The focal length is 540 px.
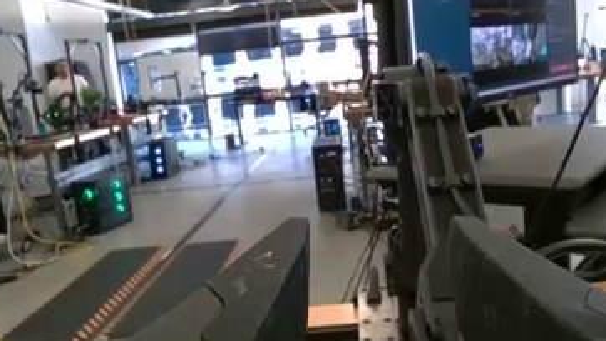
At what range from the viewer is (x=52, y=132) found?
16.324ft

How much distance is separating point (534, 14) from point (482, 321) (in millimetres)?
1403

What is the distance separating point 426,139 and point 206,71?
587.2cm

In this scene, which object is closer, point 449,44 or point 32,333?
point 449,44

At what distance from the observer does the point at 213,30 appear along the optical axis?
6.004m

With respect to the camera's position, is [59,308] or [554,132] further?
[59,308]

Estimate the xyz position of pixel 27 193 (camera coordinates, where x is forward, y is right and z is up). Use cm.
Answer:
(503.7, -250.8, -20.4)

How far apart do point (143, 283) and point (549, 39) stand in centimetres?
292.4

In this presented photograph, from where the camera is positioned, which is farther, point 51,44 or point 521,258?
point 51,44

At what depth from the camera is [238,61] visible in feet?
19.793

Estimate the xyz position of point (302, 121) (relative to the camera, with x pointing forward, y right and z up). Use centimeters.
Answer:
(607.9, -0.2, 55.6)

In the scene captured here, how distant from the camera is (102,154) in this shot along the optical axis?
568.2 centimetres

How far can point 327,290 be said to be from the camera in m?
3.064

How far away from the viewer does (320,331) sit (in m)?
0.772

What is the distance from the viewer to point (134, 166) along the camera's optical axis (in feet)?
19.624

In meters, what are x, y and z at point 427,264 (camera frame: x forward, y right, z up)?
(0.343, 0.079, -0.060)

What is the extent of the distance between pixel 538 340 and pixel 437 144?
1.134ft

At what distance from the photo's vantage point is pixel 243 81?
19.818 ft

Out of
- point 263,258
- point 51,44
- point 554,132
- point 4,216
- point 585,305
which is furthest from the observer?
point 51,44

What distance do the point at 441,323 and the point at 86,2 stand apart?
6.276 meters

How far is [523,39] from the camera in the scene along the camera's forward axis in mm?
1280

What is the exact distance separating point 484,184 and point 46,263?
12.962 ft

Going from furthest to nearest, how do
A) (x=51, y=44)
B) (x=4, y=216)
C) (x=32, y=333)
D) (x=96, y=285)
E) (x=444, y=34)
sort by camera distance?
(x=51, y=44), (x=4, y=216), (x=96, y=285), (x=32, y=333), (x=444, y=34)
